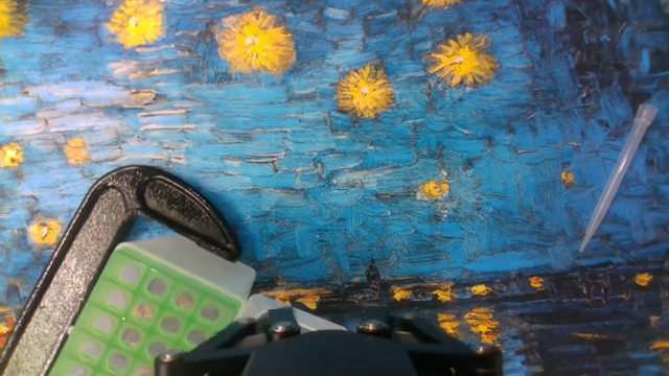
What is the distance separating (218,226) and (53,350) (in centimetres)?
17.1

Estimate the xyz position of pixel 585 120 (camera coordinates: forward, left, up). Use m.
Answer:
(0.444, -0.232, 0.059)

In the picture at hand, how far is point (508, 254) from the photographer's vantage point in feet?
1.433

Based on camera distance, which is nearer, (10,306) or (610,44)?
(10,306)

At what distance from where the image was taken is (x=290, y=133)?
424 millimetres

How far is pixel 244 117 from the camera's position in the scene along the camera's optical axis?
42.1 cm

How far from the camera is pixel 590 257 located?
17.40 inches

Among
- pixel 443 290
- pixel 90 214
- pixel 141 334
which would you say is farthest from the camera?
pixel 443 290

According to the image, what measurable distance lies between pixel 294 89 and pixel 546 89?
9.19 inches

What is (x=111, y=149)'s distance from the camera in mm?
412

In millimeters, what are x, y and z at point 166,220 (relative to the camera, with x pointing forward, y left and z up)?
(402, 145, -32)

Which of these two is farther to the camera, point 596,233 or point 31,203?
point 596,233

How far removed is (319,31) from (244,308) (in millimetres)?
256

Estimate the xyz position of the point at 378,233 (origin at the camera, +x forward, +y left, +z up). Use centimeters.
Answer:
(42.9, -3.8, -4.5)

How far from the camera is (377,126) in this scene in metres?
0.430

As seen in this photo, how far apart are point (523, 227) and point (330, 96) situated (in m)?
0.214

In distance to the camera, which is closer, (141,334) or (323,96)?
(141,334)

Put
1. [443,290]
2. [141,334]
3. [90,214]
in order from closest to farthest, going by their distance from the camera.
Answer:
[141,334]
[90,214]
[443,290]

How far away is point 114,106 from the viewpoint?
41.2cm

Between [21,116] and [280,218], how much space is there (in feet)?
0.779

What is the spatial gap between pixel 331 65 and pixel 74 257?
27.4cm

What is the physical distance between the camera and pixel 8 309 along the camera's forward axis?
1.319ft

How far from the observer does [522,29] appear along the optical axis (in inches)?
17.34
